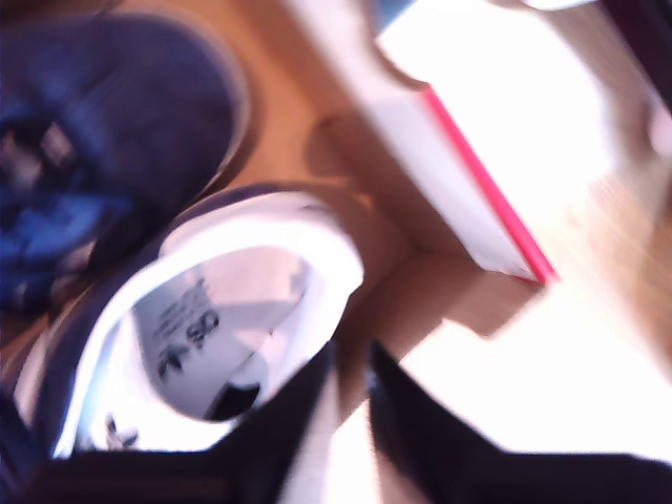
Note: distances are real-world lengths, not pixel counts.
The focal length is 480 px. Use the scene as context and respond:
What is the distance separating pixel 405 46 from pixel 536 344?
196 millimetres

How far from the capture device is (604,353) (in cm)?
31.9

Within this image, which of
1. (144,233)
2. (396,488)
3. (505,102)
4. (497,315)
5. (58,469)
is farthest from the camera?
(505,102)

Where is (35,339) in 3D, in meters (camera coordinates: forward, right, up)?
(0.212, -0.135, -0.039)

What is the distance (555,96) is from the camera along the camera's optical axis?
0.967 feet

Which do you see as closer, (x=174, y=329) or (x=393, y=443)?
(x=393, y=443)

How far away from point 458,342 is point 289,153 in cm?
14.8

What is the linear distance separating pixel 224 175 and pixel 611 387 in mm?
285

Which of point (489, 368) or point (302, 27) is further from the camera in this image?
point (489, 368)

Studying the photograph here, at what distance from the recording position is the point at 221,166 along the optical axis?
0.716 ft

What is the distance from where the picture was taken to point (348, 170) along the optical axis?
0.255 meters

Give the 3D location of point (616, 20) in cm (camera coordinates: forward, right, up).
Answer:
(30.4, 17.4, 14.7)

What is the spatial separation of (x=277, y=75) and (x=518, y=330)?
0.675 ft

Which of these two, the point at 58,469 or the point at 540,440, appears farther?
the point at 540,440

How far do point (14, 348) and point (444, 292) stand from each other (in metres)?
0.188

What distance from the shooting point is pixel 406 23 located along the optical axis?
261mm

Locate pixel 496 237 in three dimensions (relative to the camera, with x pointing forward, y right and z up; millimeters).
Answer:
(173, 55, 5)

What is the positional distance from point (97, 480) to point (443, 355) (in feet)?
0.815

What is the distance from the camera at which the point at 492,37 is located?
0.913ft

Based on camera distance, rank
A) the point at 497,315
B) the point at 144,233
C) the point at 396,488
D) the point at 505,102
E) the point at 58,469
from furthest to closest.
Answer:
the point at 505,102, the point at 144,233, the point at 497,315, the point at 396,488, the point at 58,469

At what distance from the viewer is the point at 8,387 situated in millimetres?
210

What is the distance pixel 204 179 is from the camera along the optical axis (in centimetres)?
21.6

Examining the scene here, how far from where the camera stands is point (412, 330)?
196 millimetres
